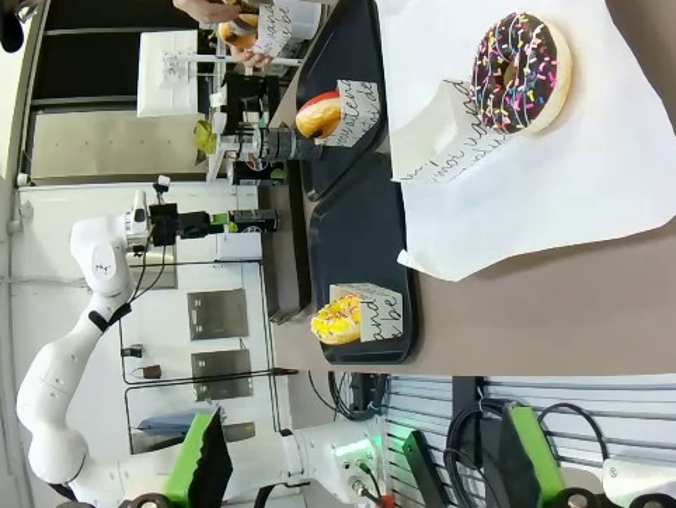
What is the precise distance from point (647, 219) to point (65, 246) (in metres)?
3.560

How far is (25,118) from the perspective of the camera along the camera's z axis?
3.221 metres

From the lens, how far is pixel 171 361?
10.445 feet

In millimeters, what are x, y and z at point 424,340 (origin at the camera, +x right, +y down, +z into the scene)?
(94, 93, 544)

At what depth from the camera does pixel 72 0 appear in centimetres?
347.3

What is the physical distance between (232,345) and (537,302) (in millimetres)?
3107

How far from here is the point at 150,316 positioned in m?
3.201

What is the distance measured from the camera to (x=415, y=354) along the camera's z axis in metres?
0.559

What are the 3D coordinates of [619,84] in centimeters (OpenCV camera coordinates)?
(16.3, -10.0, 25.7)

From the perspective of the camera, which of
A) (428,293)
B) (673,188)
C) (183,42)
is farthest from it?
(183,42)

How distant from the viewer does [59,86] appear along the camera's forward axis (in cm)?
335.8

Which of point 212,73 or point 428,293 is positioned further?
point 212,73

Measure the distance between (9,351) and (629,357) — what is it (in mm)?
3503

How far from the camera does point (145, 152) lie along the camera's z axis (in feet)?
11.331

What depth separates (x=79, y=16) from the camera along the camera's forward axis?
3472 millimetres

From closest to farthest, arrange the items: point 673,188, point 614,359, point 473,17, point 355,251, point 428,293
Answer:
point 673,188, point 614,359, point 473,17, point 428,293, point 355,251

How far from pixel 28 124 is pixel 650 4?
13.045 ft

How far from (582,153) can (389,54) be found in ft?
1.016

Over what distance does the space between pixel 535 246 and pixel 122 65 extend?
3922mm

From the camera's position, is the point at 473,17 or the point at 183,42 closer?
the point at 473,17

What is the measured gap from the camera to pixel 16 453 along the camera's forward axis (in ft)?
8.767

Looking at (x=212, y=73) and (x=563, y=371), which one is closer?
(x=563, y=371)

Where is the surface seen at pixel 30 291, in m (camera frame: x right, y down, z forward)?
(-2.096, 0.230, 3.050)
